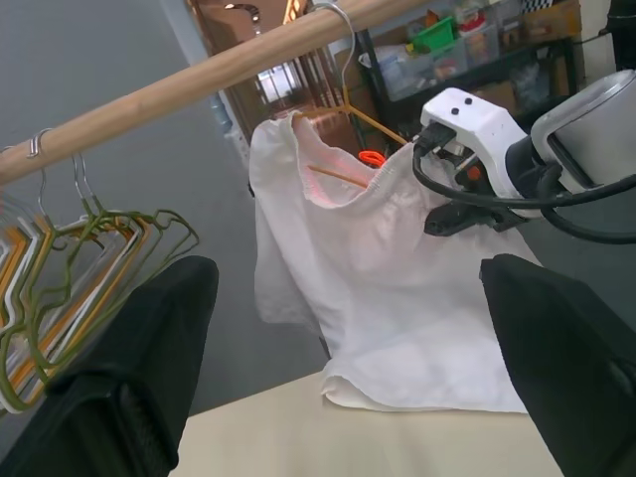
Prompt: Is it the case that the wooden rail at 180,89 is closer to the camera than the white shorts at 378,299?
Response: yes

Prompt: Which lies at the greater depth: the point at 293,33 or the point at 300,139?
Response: the point at 300,139

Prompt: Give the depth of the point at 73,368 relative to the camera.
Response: about 61 mm

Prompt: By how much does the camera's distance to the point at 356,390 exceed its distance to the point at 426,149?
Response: about 80 mm

